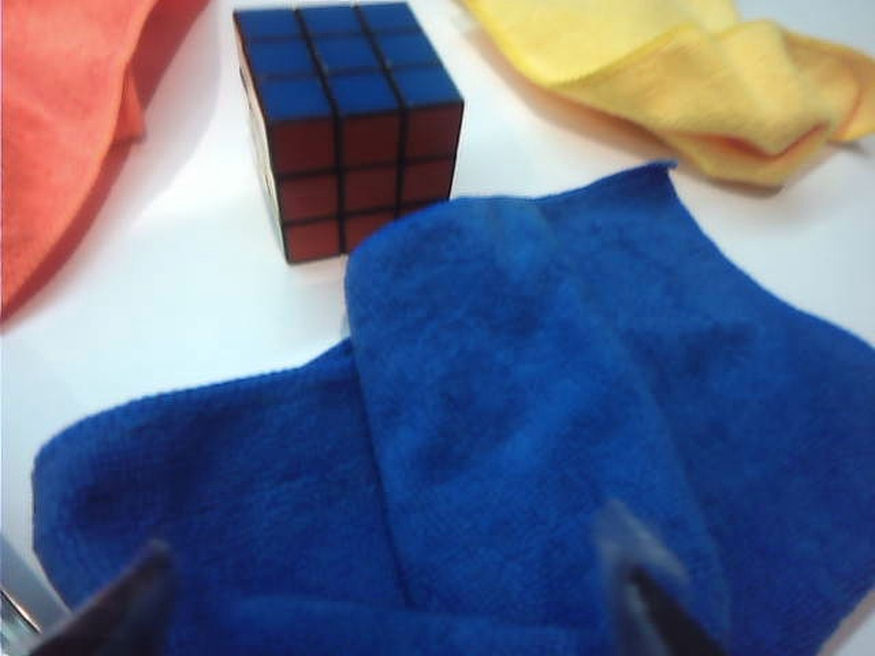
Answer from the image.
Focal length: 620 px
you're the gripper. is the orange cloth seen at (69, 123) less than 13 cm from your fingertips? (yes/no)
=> no
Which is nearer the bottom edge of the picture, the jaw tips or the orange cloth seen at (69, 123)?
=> the jaw tips
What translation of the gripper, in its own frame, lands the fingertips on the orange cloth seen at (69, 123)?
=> 12.2 cm left, then 3.8 cm up, then 15.4 cm forward
